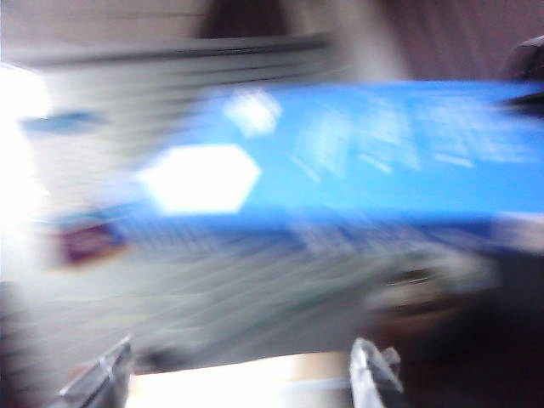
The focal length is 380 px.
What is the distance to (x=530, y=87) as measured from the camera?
29.4 centimetres

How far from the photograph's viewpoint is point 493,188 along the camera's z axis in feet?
0.757

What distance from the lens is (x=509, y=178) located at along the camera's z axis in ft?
0.774

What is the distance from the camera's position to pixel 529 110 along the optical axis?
0.926 feet

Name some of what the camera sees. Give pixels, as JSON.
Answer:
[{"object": "book", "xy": [358, 153]}]
